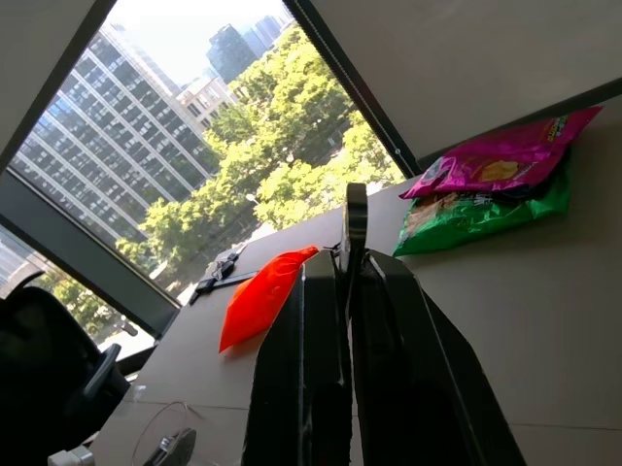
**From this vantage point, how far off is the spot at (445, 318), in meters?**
0.070 m

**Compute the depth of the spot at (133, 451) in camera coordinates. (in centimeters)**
58.0 cm

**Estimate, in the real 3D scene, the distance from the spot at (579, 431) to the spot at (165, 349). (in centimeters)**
71.2 cm

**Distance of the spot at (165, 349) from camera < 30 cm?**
no

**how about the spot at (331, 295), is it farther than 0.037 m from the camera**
yes

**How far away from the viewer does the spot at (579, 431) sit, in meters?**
0.256 m

